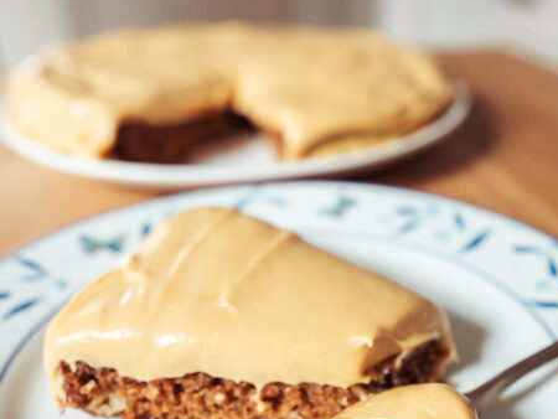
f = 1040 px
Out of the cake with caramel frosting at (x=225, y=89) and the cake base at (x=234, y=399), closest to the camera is the cake base.
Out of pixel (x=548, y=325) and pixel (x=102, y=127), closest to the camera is pixel (x=548, y=325).
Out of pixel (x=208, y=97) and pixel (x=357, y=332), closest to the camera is pixel (x=357, y=332).
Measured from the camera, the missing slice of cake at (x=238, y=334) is 294 millimetres away.
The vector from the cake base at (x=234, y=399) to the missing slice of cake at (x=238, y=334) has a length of 20 millimetres.
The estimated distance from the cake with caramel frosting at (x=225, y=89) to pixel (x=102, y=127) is 79 millimetres.
